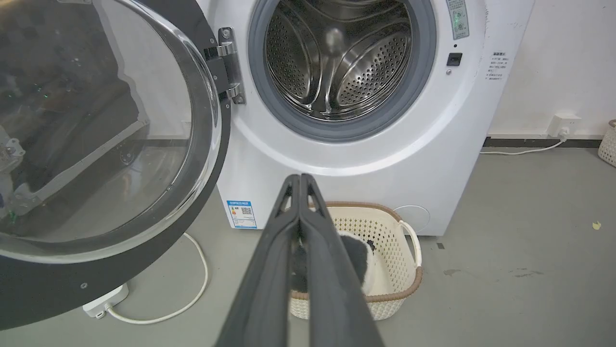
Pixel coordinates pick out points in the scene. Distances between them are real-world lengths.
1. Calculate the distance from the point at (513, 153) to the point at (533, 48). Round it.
42 centimetres.
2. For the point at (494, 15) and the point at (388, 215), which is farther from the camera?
The point at (388, 215).
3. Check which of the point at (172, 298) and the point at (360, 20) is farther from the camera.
The point at (360, 20).
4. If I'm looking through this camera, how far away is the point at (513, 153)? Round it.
99 centimetres.
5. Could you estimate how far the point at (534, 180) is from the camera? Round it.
84 centimetres.
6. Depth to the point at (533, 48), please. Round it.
81 centimetres.
